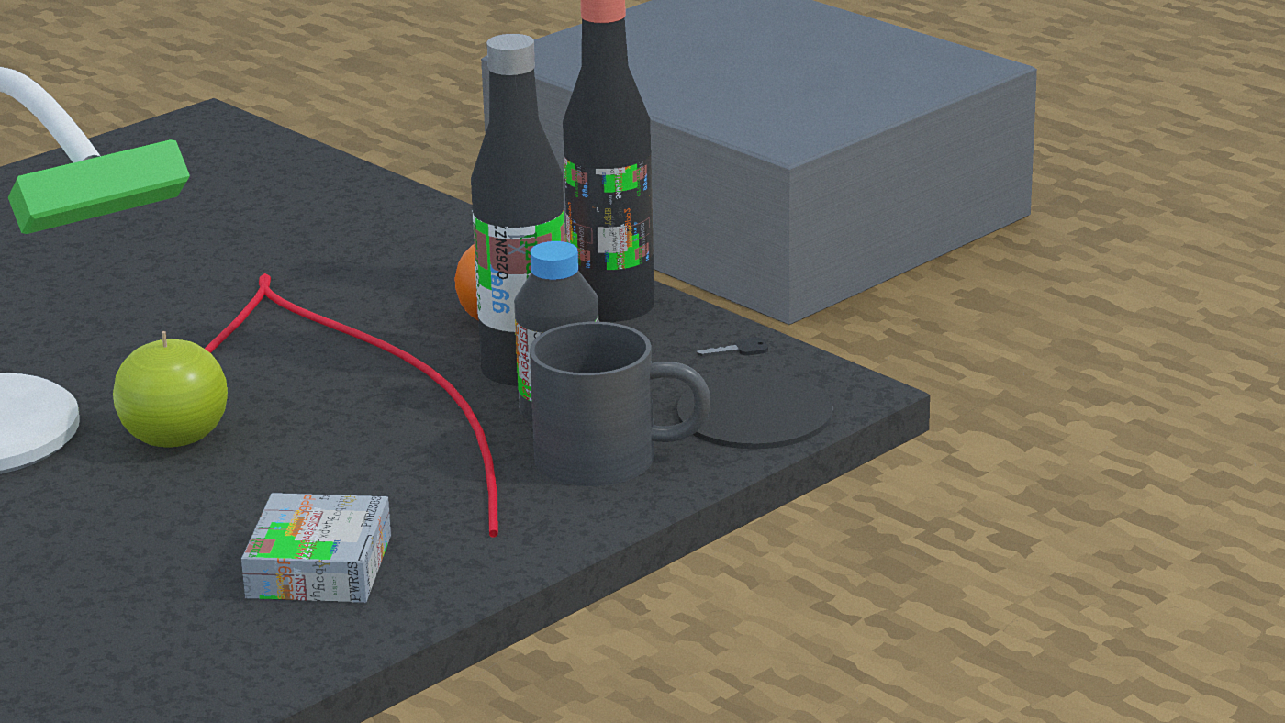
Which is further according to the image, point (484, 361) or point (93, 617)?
point (484, 361)

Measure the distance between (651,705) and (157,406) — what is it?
98.9 cm

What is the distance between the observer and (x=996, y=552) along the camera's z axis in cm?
284.1

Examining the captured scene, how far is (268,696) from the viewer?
1488 mm

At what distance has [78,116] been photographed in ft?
13.217

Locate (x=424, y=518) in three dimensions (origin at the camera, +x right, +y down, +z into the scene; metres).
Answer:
(-0.132, 0.096, 1.660)

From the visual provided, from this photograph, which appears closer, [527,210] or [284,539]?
[284,539]

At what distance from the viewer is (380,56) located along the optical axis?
4.232 meters

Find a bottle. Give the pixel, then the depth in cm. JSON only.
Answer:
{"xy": [510, 199], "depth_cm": 175.7}

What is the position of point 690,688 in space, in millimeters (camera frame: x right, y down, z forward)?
(46, 314, 2625)

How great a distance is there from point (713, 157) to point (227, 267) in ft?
4.600

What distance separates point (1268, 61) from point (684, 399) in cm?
255.9

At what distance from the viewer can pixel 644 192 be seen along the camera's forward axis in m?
1.873

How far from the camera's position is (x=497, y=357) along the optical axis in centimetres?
181.3

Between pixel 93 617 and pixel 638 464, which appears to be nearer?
pixel 93 617

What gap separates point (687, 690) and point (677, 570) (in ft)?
0.739

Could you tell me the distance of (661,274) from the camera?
3.481 m

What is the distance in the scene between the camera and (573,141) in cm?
185.3
